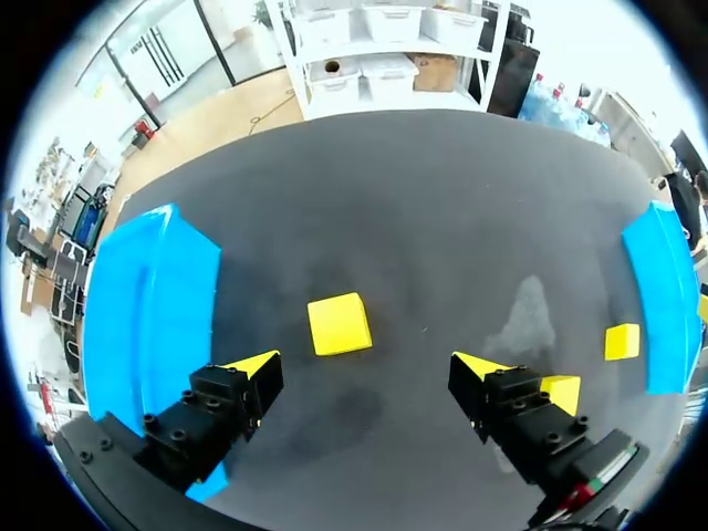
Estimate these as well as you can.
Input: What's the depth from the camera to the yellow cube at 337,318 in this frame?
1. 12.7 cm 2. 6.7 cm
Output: 1. 12.7 cm
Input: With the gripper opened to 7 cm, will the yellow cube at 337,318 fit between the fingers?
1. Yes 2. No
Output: 1. Yes
